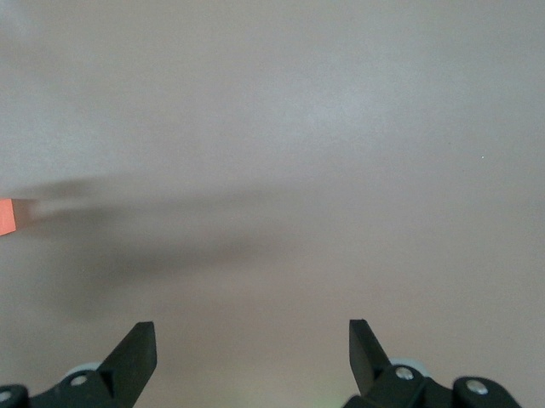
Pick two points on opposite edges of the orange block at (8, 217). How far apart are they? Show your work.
Physical size ≈ 6.5 cm
Opposite edges: (8, 199), (8, 233)
Apparent size = 233 − 199 = 34 px
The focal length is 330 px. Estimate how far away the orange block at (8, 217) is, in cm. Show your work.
Distance = focal length × physical size / apparent size = 330 × 6.5 / 34 = 63.1 cm
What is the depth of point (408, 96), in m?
0.567
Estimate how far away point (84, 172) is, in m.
0.610
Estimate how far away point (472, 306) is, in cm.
63.5
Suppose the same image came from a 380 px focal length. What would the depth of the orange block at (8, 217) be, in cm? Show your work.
Distance = focal length × physical size / apparent size = 380 × 6.5 / 34 = 72.6 cm
